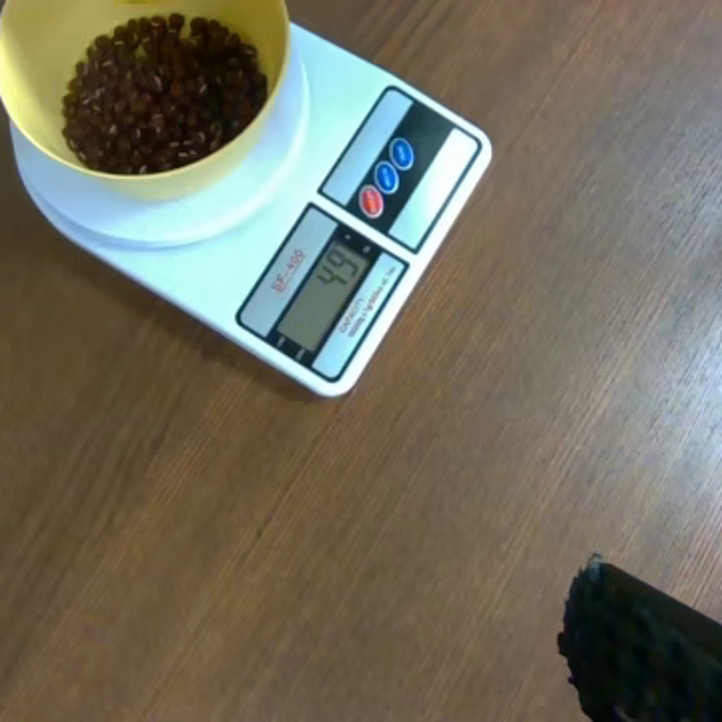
wrist cam up-down from the gripper's centerline to the bowl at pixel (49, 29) - Up by 79 millimetres
gripper tip distance to the scale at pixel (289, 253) - 225 millimetres
TCP to the bowl along tool axis - 246 millimetres
the display sideways distance from gripper - Right by 30 millimetres
